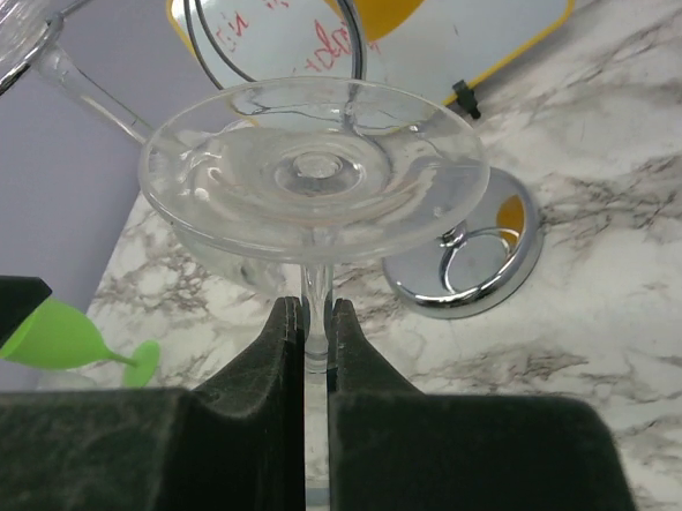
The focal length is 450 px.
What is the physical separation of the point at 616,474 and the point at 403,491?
0.046 feet

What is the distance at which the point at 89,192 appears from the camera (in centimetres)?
91.4

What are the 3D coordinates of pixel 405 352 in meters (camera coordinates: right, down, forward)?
(0.056, 0.084, 0.392)

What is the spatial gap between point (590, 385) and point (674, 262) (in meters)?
0.10

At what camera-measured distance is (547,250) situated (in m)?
0.36

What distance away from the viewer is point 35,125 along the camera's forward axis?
85.2 cm

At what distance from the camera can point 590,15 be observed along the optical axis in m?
0.45

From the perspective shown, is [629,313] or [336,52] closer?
[629,313]

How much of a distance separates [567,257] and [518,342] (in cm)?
7.6

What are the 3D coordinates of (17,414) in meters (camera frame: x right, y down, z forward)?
(-0.024, 0.012, 0.032)

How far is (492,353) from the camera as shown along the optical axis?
0.35 m

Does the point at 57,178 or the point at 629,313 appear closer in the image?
the point at 629,313

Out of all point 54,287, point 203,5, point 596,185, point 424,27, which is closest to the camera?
point 596,185

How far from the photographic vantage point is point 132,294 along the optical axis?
2.439ft

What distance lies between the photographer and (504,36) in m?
0.44

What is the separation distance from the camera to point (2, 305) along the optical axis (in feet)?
0.85

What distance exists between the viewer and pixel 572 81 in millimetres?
421

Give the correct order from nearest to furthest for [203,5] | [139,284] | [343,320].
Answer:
[343,320]
[203,5]
[139,284]

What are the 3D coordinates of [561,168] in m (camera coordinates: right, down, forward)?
(0.189, -0.074, 0.385)

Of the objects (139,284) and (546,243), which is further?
(139,284)

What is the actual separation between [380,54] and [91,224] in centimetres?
71.4

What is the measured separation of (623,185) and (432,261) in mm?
158

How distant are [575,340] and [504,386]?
0.194 feet
